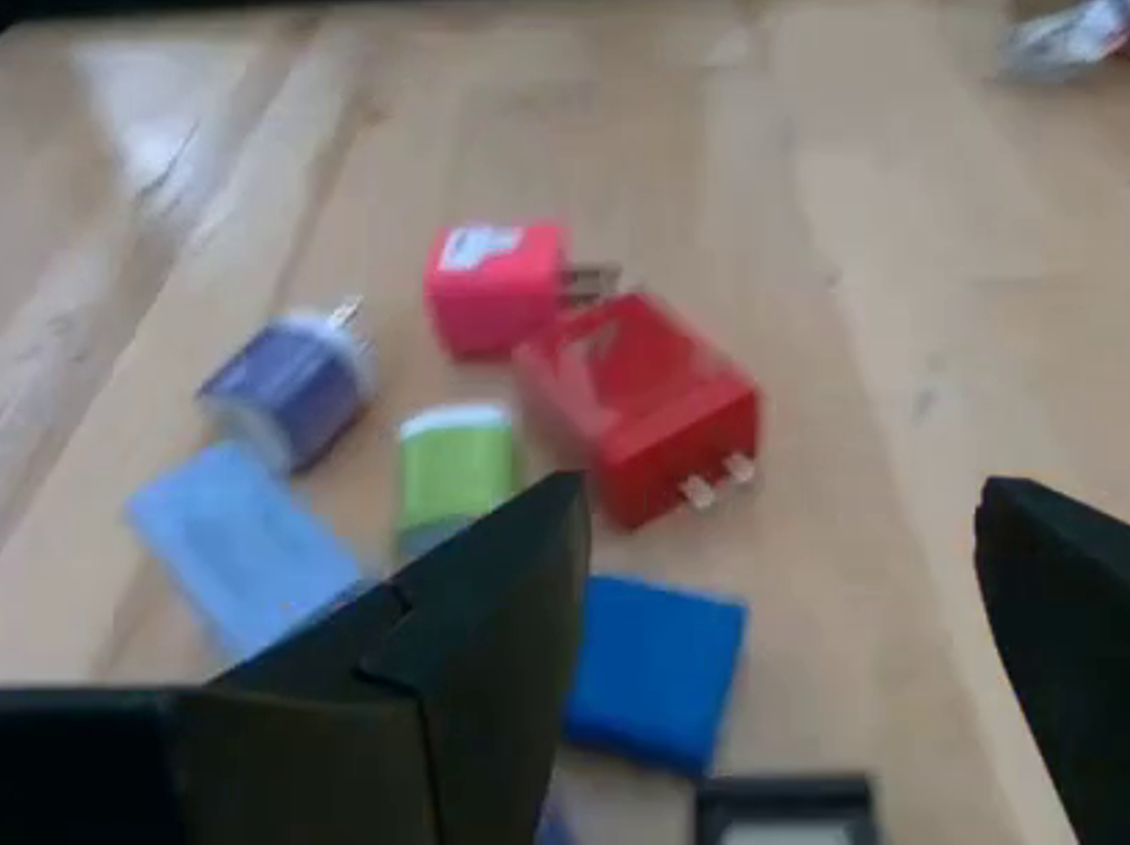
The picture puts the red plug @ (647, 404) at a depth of 23 cm.
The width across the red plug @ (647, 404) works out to 6 cm.
